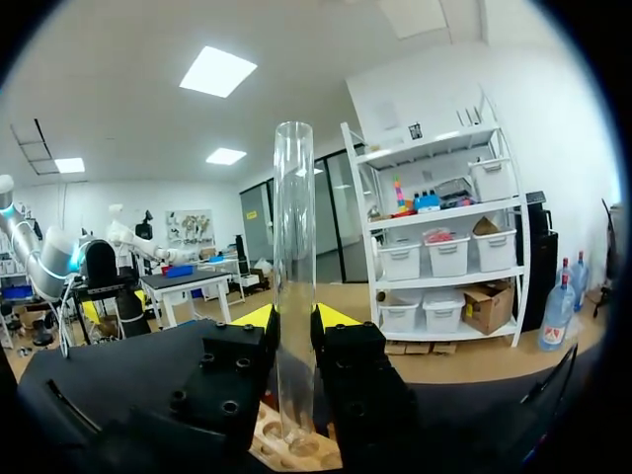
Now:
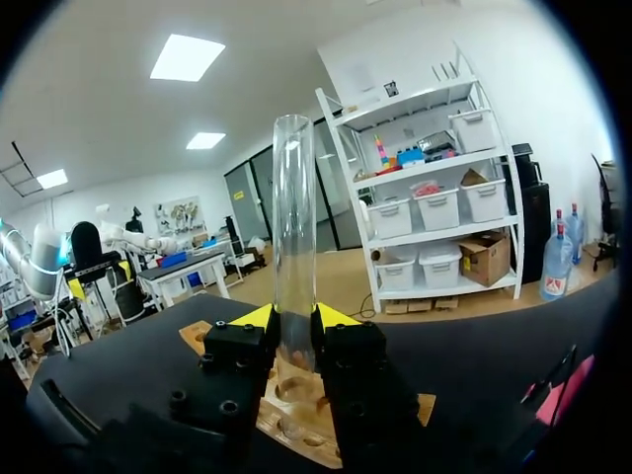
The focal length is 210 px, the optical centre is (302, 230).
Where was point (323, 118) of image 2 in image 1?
[344, 150]
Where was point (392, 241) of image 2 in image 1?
[399, 284]
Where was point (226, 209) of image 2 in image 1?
[237, 227]
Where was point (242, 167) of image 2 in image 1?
[258, 187]
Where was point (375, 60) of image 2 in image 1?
[401, 98]
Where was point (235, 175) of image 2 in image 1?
[250, 194]
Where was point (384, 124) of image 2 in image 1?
[404, 165]
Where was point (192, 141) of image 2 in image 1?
[212, 155]
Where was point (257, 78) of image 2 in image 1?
[284, 102]
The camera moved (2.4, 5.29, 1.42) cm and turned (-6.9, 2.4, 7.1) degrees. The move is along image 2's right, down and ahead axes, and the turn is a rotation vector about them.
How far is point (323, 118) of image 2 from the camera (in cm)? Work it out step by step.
In image 1: (344, 150)
Lens distortion: too large to triangulate
Depth ~ 317.2 cm
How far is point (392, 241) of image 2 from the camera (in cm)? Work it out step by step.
In image 1: (399, 284)
Lens distortion: too large to triangulate
Depth ~ 126.9 cm
